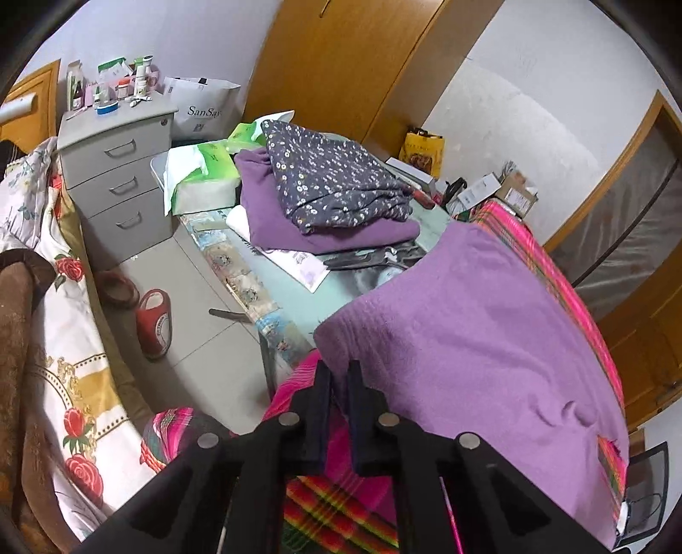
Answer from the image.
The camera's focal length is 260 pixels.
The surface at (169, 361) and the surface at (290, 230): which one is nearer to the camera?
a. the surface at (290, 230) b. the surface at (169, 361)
a
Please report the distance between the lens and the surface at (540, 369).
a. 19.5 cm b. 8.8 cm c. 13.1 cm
a
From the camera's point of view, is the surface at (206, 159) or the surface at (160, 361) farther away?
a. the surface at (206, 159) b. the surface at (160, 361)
b
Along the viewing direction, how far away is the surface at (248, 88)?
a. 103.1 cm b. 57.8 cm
a
